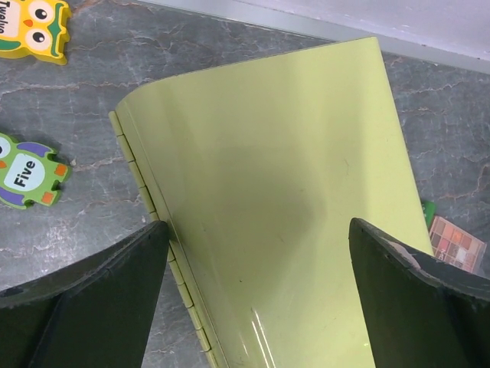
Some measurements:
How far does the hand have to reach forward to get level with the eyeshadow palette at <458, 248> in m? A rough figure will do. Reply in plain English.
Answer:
The remaining forward travel before the fingers are even with the eyeshadow palette at <458, 248> is 0.14 meters.
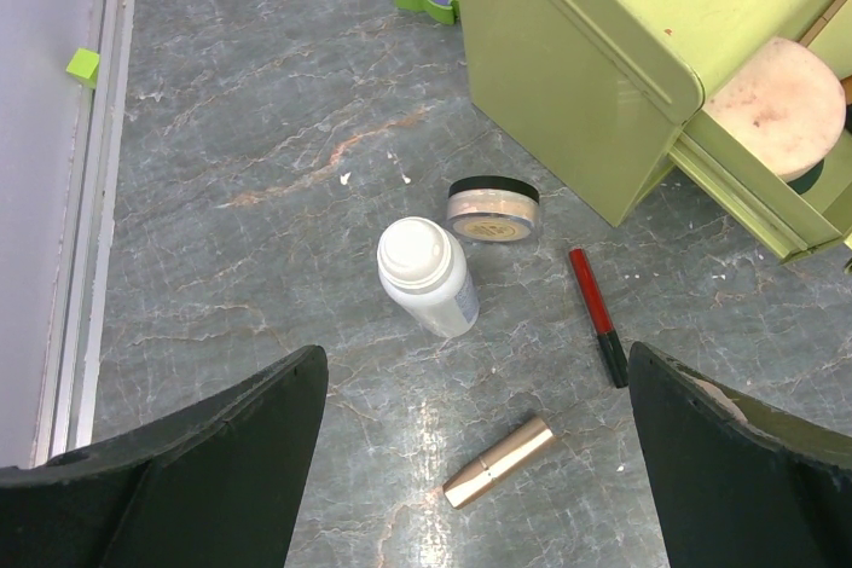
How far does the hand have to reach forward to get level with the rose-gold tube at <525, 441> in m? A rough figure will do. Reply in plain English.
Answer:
The remaining forward travel before the fingers are even with the rose-gold tube at <525, 441> is 0.06 meters.
